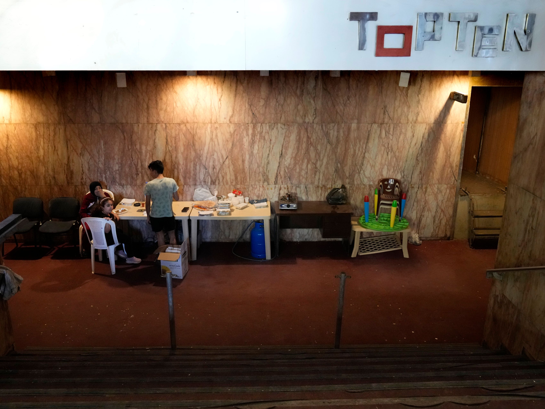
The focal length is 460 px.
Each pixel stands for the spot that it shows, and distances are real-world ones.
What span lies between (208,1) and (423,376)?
11.4ft

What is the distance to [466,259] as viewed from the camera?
749 cm

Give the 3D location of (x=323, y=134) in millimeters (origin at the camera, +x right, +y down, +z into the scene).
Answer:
(863, -1188, 7723)

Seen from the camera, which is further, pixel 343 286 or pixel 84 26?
pixel 343 286

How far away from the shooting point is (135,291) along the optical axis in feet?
21.1

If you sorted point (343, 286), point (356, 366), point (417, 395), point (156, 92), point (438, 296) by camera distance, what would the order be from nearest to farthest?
1. point (417, 395)
2. point (356, 366)
3. point (343, 286)
4. point (438, 296)
5. point (156, 92)

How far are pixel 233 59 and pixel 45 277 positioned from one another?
480cm

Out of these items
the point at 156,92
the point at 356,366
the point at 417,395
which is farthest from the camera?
the point at 156,92

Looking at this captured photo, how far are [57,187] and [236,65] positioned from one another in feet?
17.5

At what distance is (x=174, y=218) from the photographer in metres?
7.22

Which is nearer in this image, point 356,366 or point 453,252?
point 356,366

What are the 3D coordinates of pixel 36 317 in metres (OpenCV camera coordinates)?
(-2.94, 1.41, 5.75)

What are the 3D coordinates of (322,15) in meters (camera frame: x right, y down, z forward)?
(0.43, -1.61, 3.90)

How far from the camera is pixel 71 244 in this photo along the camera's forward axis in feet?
26.5

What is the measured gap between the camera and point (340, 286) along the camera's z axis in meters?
4.69

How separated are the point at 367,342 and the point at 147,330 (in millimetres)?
2584

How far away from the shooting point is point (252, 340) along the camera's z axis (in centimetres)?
527

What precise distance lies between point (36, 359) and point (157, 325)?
1521 mm

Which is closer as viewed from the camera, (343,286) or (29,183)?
(343,286)

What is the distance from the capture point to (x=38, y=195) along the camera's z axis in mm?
8029

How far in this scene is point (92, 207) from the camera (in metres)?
7.37

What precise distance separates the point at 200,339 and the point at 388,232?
435cm

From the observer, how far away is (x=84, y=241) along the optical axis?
295 inches
